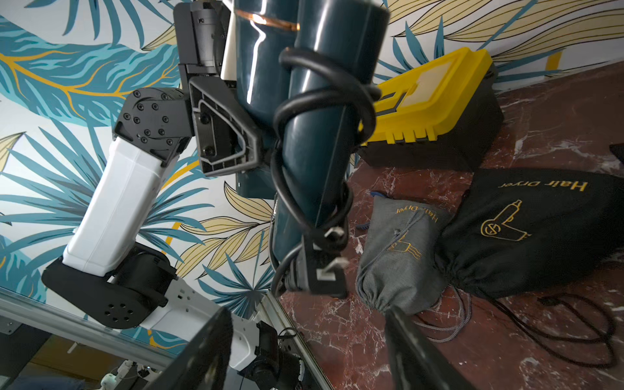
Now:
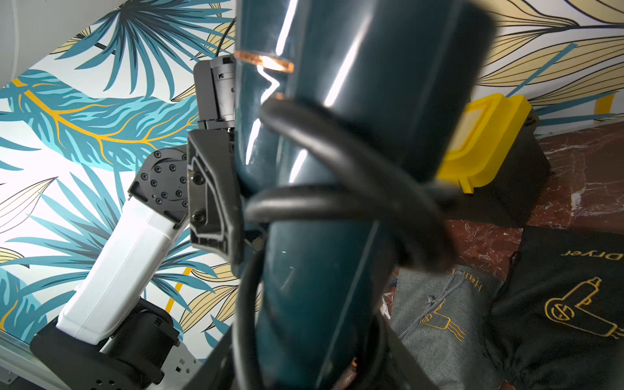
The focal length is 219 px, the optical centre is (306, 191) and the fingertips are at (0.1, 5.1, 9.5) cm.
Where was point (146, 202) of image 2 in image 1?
[132, 141]
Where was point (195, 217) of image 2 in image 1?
[206, 151]
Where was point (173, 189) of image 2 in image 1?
[156, 128]
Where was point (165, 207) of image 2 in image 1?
[151, 146]
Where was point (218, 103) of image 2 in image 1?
[198, 48]
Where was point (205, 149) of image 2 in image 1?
[210, 90]
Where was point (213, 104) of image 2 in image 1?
[193, 49]
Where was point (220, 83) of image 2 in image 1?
[200, 28]
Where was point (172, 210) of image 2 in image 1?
[157, 148]
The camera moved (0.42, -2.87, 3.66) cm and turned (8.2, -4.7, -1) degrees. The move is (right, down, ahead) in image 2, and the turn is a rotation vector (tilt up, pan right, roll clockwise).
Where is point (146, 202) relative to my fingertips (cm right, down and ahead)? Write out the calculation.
Match in image 1: (132, 141)
Lens distortion: small, but non-square pixels can throw off triangulation
Depth by eye ≈ 21.5 cm
Right of the camera = (x - centre x) · depth / focal length = (146 - 306) · 21.5 / 219 = -15.7 cm
Down from the camera = (y - centre y) · depth / focal length = (202 - 191) · 21.5 / 219 = 1.1 cm
From the fingertips = (right, down, depth) - fingertips = (-15.7, 1.1, 21.5) - (0.1, 5.1, 9.5) = (-15.8, -4.0, 12.0) cm
If I closed now, would that point be between the fingertips? no
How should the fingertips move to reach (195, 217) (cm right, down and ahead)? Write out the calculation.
Match in image 1: (206, 151)
Lens distortion: small, but non-square pixels can throw off triangulation
Depth by eye ≈ 12.3 cm
Right of the camera = (x - centre x) · depth / focal length = (195 - 306) · 12.3 / 219 = -6.2 cm
Down from the camera = (y - centre y) · depth / focal length = (217 - 191) · 12.3 / 219 = 1.5 cm
From the fingertips = (right, down, depth) - fingertips = (-6.2, 1.5, 12.3) - (0.1, 5.1, 9.5) = (-6.3, -3.6, 2.8) cm
If I closed now, would that point be between the fingertips? no
